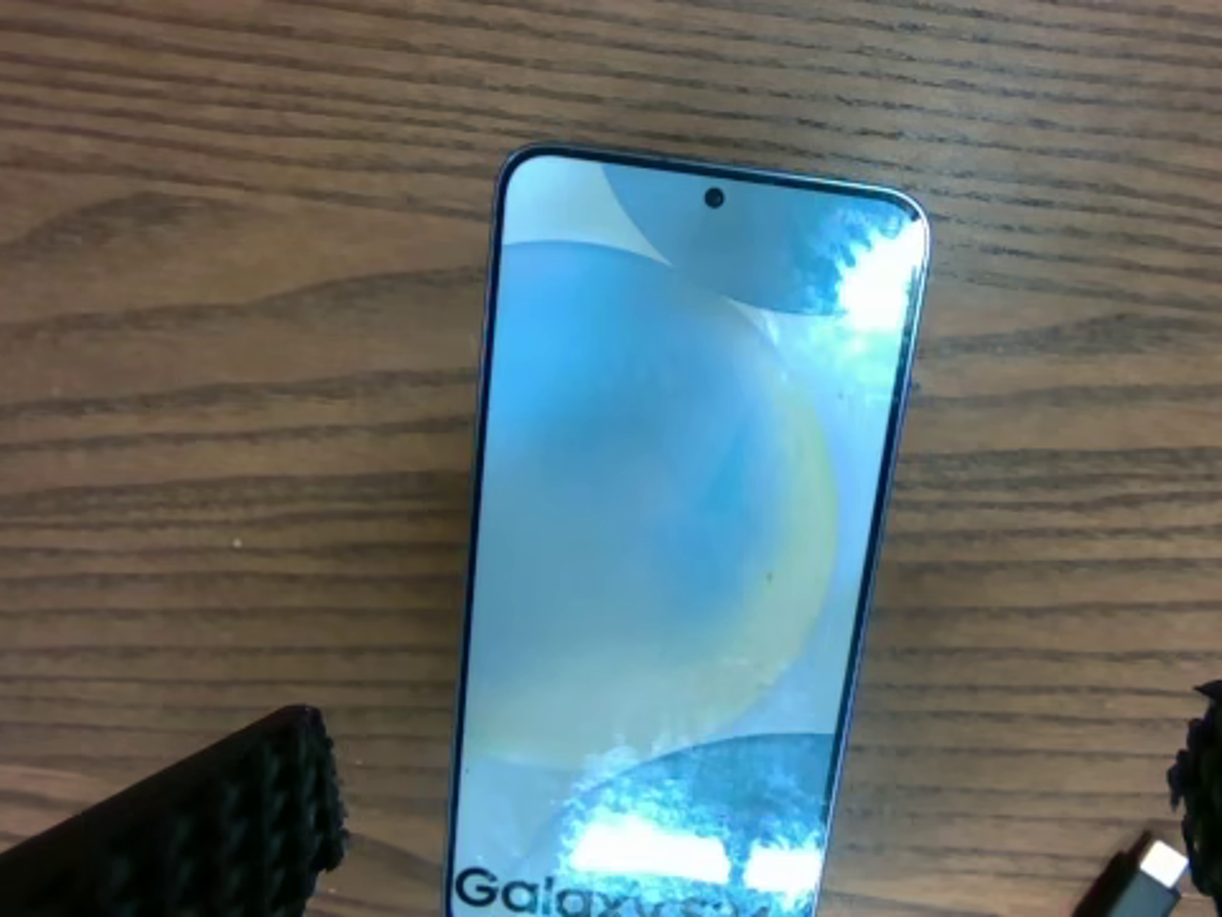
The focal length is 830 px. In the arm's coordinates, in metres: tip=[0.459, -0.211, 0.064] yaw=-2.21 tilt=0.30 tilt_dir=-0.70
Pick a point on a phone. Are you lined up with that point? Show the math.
Phone: pixel (701, 317)
Going straight down, the gripper lands at: (724, 593)
Offset right in the picture ≈ -0.005 m
Offset up in the picture ≈ 0.050 m
Picture right, in the arm's axes = (cos(yaw), sin(yaw)) = (cos(-2.21), sin(-2.21)) = (-0.597, -0.803)
Picture up, in the arm's axes = (-sin(yaw), cos(yaw)) = (0.803, -0.597)
Move = offset right × picture right + offset up × picture up = -0.005 × (-0.597, -0.803) + 0.050 × (0.803, -0.597) = (0.043, -0.026) m
Goal = tip + move = (0.459, -0.211) + (0.043, -0.026) = (0.502, -0.237) m
Length of the move = √(0.043² + (-0.026)²) = 0.050 m
Lined up (within 0.02 m)? 0.050 ≥ 0.02, so no
